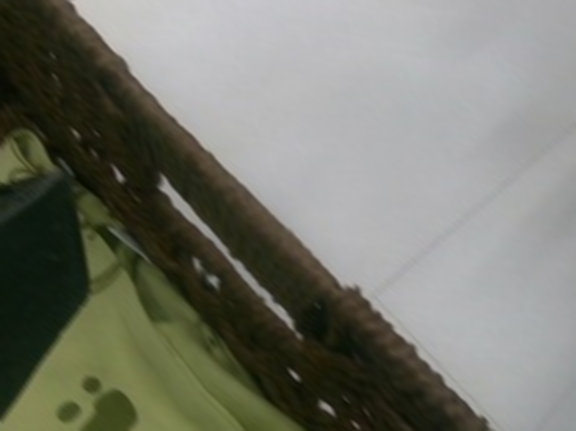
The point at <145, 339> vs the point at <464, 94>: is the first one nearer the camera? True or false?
true
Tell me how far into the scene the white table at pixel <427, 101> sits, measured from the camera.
32.2 cm
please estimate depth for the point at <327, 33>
34.4 cm
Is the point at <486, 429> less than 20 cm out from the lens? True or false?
true
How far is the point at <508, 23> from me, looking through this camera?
37.1 cm
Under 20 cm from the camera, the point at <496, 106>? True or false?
false
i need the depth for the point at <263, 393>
18.6 cm
